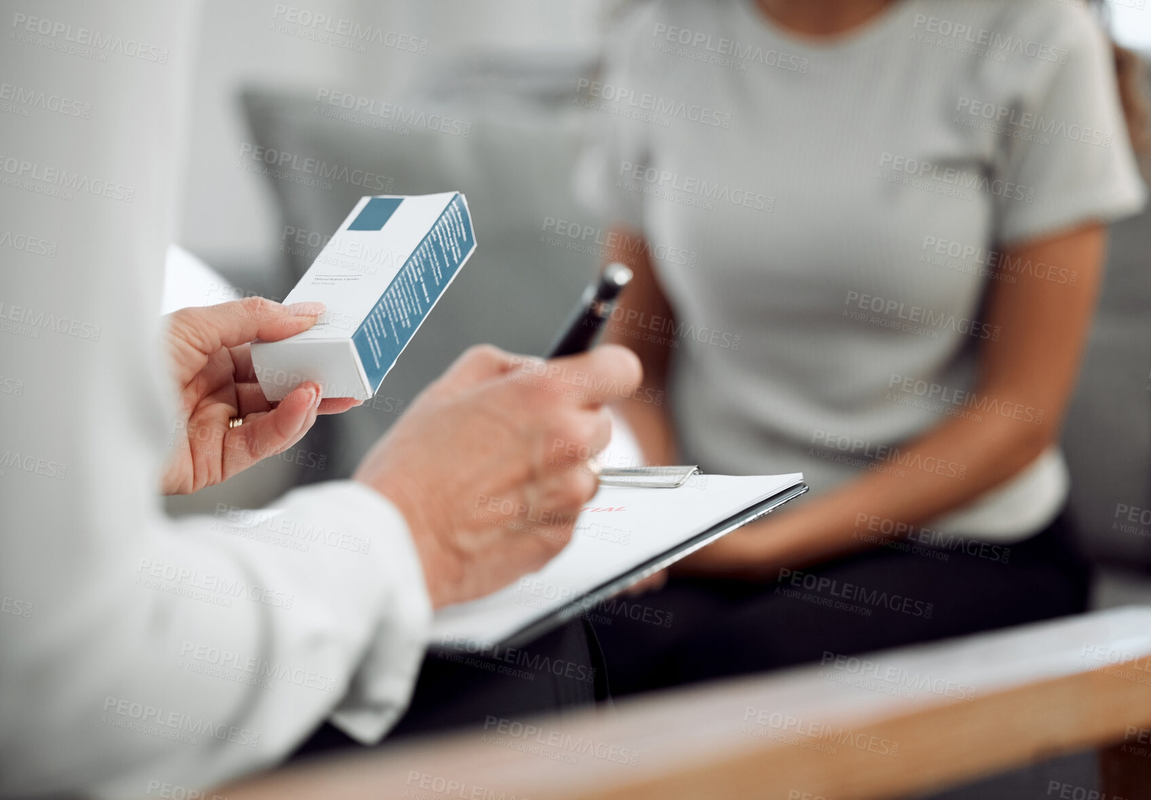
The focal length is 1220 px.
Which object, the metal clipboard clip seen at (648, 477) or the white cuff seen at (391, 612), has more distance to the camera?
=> The metal clipboard clip is the farther one.
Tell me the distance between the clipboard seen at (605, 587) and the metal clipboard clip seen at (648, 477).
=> That's roughly 9 centimetres.
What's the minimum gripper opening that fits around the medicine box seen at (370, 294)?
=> It's about 5 centimetres across.
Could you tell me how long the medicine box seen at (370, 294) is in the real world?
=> around 11 centimetres
